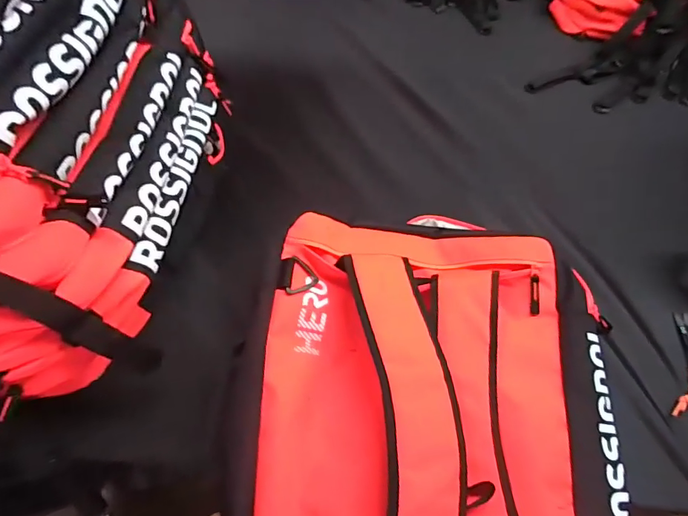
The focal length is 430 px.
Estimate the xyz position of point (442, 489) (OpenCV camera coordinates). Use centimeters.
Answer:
(9.3, 21.8, 38.2)

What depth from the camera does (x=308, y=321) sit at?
51.2cm

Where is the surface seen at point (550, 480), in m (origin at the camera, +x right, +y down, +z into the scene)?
(0.214, 0.230, 0.409)

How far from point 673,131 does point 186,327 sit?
2.973 ft

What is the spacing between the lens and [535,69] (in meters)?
0.835

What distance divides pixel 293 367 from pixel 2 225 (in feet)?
0.911

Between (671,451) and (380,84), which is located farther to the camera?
(380,84)

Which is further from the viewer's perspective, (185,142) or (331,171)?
(331,171)

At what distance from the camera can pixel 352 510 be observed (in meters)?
0.429

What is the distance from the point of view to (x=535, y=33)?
0.910m

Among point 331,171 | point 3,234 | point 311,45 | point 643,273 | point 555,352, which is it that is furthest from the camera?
point 311,45

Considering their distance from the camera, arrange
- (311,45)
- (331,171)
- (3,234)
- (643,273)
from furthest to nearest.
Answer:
(311,45), (331,171), (643,273), (3,234)

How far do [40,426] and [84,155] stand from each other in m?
0.272

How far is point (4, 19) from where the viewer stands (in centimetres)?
36.9

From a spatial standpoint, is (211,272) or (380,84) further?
(380,84)

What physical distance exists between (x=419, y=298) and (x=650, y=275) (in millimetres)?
375

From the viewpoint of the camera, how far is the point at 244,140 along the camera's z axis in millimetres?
757

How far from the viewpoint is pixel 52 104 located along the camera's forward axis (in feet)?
1.316

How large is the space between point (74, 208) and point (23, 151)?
0.053 m

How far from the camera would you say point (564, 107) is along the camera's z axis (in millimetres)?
807

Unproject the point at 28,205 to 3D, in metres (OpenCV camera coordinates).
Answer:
(-0.250, -0.040, 0.380)

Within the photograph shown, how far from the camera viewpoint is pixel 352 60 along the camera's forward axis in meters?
0.948

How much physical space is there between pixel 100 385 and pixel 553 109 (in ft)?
2.798
